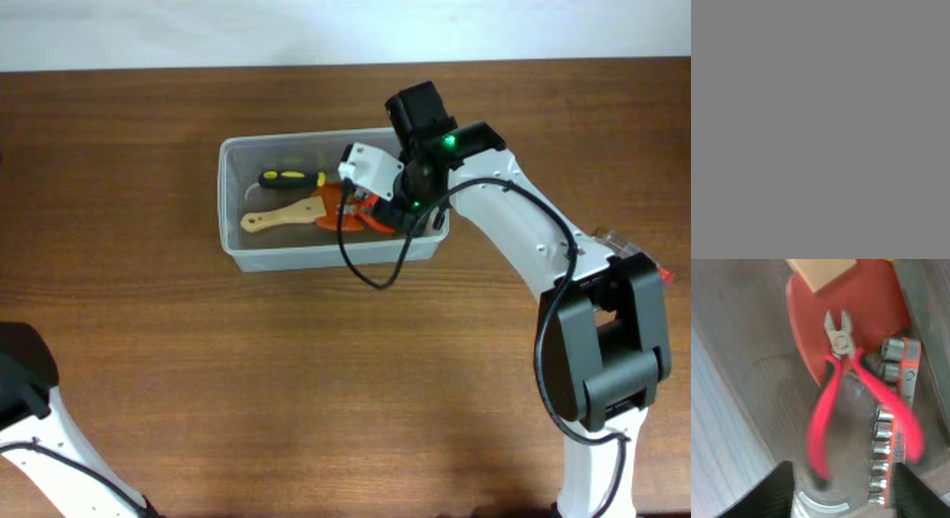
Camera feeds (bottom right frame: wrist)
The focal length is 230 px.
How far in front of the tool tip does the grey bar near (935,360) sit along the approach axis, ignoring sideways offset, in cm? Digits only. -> 9.9
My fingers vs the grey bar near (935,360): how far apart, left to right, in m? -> right 0.070
